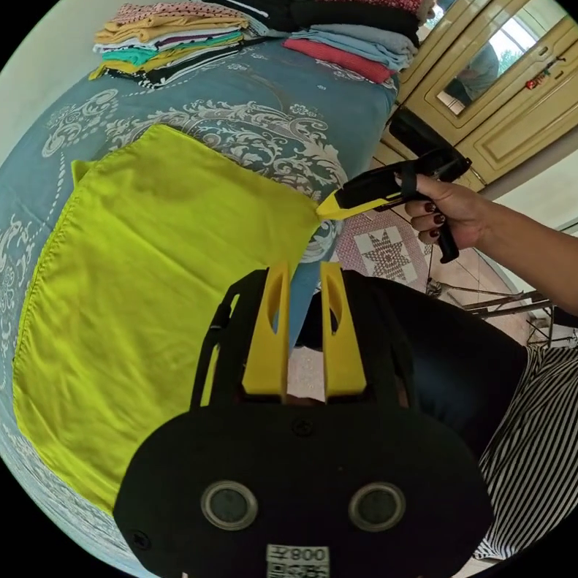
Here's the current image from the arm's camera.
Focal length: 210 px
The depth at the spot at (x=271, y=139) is 40.3 centimetres.
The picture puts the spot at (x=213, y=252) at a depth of 31.7 centimetres.
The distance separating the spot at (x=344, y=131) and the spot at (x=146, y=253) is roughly 58.9 centimetres.
